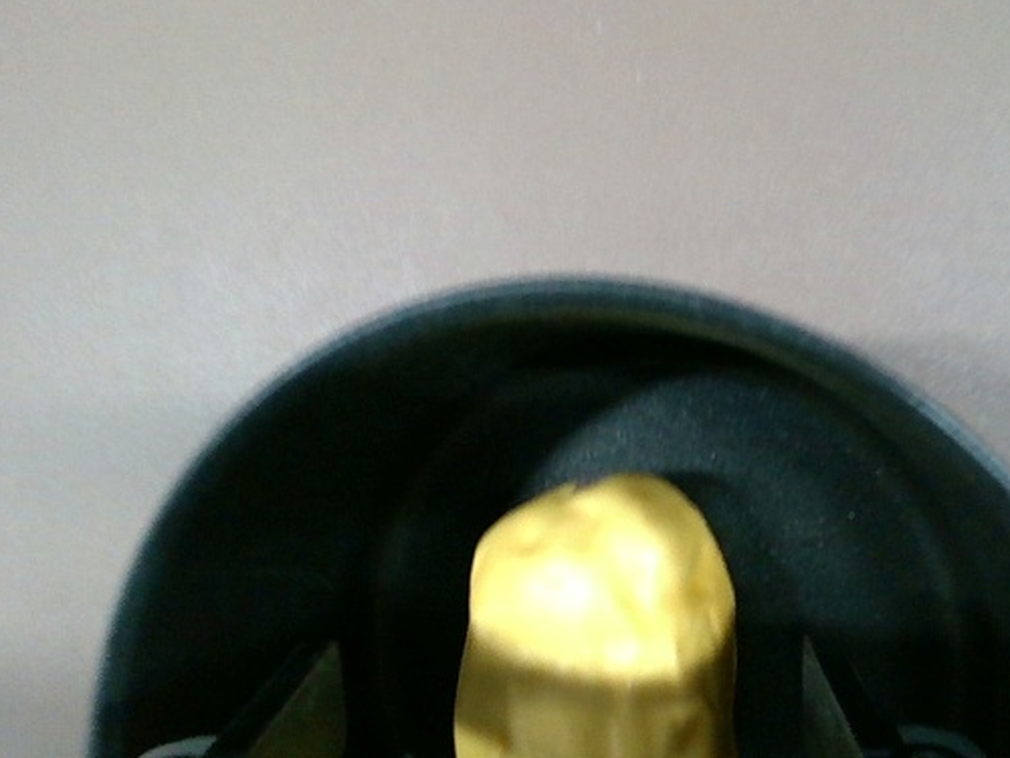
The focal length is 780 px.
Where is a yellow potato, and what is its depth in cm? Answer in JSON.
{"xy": [600, 647], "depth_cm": 15.4}
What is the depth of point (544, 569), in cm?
15.8
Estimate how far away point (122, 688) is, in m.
0.143
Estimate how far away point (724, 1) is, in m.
0.199
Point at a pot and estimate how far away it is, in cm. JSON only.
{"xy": [580, 314], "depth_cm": 15.4}
